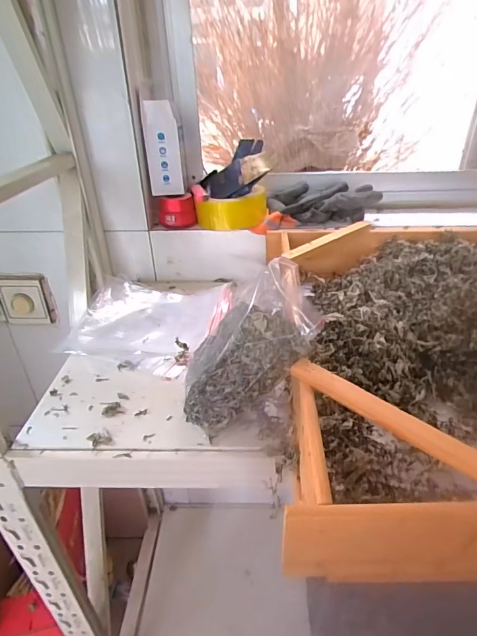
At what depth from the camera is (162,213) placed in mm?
718

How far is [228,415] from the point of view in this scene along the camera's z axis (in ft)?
1.312

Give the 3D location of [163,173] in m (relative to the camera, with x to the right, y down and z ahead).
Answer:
(-0.122, -0.233, 0.693)

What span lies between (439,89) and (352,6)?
0.230 meters

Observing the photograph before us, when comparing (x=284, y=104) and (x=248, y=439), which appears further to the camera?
(x=284, y=104)

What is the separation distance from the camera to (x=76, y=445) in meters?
0.415

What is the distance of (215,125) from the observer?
36.23 inches

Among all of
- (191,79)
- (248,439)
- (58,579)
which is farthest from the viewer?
(191,79)

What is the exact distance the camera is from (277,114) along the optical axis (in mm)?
906

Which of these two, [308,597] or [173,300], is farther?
[308,597]

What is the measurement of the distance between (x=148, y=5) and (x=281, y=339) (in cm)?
60.6

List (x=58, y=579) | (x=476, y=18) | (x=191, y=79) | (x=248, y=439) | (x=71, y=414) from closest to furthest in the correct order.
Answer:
1. (x=248, y=439)
2. (x=71, y=414)
3. (x=58, y=579)
4. (x=191, y=79)
5. (x=476, y=18)

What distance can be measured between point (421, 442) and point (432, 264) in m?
0.401

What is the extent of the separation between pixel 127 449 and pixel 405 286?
42.2 centimetres

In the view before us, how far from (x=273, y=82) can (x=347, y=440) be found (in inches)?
30.84

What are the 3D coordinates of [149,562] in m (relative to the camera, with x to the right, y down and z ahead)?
(-0.210, 0.581, 0.941)

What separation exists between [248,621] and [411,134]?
42.32 inches

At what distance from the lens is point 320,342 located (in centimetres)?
49.1

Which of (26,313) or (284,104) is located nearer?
(26,313)

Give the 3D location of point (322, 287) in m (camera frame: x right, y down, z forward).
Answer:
(0.125, -0.043, 0.610)

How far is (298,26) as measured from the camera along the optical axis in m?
0.852

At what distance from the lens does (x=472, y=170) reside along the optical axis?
751 millimetres

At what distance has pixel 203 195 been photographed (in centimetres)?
67.7
